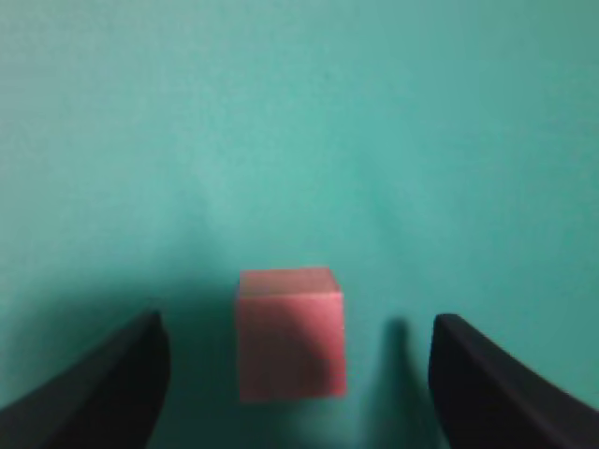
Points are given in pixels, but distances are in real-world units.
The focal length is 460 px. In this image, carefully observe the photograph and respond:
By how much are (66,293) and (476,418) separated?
0.12 meters

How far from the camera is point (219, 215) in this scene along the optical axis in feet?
0.48

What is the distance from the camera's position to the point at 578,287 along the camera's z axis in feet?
0.51

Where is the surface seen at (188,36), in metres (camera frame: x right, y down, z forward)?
(-0.035, -0.053, 0.143)

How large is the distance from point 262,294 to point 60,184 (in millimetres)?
74

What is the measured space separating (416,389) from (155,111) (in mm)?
126

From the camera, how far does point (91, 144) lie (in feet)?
0.47

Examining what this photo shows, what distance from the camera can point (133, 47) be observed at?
142mm

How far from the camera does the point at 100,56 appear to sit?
0.466 feet

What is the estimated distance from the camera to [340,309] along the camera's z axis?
0.12 metres

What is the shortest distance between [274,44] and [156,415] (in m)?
0.11

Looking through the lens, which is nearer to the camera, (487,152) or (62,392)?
(62,392)

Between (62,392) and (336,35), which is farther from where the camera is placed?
(336,35)

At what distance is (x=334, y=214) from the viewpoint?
0.490ft

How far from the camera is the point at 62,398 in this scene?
0.08m

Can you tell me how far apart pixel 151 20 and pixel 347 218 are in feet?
0.28

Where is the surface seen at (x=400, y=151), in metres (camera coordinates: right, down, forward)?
(0.032, -0.018, 0.148)

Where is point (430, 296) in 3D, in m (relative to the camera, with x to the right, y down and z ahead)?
(0.043, 0.030, 0.154)

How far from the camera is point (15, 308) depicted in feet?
0.48

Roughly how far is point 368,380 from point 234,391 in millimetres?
45

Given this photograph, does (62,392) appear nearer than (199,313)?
Yes
